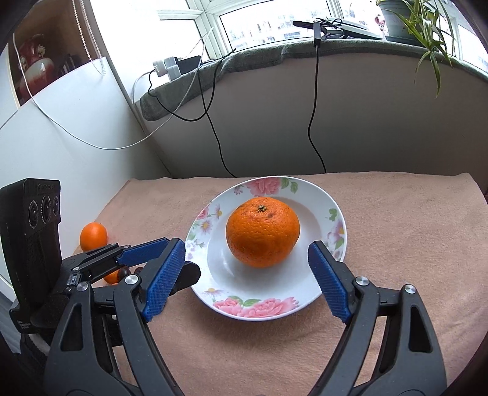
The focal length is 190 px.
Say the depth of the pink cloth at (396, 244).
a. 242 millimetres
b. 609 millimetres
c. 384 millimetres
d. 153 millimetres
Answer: d
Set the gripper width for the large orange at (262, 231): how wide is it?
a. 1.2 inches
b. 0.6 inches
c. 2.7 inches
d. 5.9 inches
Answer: c
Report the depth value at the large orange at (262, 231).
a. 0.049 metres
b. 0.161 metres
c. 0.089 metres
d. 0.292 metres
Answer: b
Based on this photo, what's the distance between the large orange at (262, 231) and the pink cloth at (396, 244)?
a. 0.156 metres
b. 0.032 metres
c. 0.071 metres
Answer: a
